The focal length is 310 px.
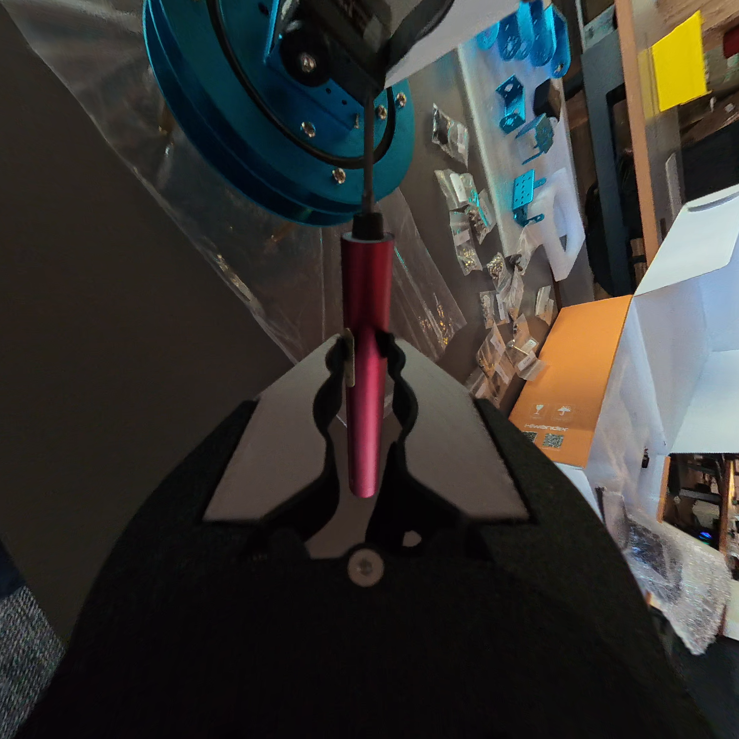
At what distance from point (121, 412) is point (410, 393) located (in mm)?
142

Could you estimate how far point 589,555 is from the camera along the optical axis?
0.186 ft

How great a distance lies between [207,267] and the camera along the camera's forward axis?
0.570 feet

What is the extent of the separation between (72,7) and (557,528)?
27.4 centimetres

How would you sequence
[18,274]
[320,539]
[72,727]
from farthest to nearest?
[320,539] > [18,274] > [72,727]

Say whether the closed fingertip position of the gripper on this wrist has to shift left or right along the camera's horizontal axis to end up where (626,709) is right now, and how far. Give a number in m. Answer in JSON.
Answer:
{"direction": "right", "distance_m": 0.032}

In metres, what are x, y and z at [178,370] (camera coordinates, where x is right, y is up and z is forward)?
(-0.101, 0.000, 0.163)

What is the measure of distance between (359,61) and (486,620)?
17.3 centimetres

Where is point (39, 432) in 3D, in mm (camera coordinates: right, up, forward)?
(-140, -27, 131)

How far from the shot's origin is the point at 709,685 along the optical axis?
1322 millimetres

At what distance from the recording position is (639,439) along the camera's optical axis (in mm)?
498

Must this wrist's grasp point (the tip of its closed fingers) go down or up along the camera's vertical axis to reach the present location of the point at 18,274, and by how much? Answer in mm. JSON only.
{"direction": "up", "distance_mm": 24}

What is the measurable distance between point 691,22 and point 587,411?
4.551 ft

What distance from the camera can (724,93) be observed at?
2871mm

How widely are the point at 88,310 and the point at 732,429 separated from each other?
839mm

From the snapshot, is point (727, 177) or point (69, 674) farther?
point (727, 177)

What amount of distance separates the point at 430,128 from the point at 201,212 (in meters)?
0.246

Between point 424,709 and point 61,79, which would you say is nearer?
point 424,709

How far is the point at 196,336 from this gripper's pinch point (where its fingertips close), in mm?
95

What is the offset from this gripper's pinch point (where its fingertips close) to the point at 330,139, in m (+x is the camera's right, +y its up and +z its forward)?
(-0.016, 0.087, -0.014)

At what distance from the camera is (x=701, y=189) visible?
155.2 centimetres

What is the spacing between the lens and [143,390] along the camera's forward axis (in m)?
0.154

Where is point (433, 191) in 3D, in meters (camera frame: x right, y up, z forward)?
(0.061, 0.172, 0.299)

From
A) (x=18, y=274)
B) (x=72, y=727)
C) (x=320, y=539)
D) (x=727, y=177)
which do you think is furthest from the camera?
(x=727, y=177)

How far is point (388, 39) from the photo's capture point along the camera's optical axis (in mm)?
130

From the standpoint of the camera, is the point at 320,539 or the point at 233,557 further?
the point at 320,539

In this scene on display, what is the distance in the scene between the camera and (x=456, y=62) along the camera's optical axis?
1.083ft
